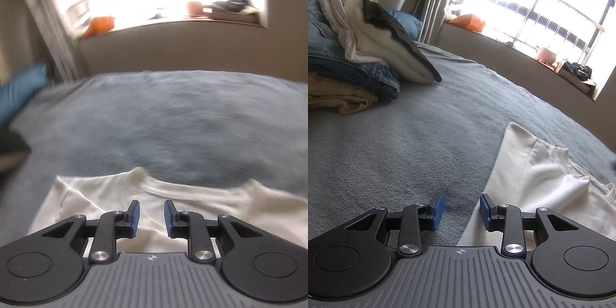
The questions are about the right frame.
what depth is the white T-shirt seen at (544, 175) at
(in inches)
9.3 inches.
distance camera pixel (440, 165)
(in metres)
0.190 metres.
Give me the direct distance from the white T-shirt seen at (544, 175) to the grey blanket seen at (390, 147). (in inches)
8.1 inches.
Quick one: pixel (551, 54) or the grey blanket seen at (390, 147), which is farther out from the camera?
Pixel (551, 54).
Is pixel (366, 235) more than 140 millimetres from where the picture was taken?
Nope.
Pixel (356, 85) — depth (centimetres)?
20.6 centimetres.
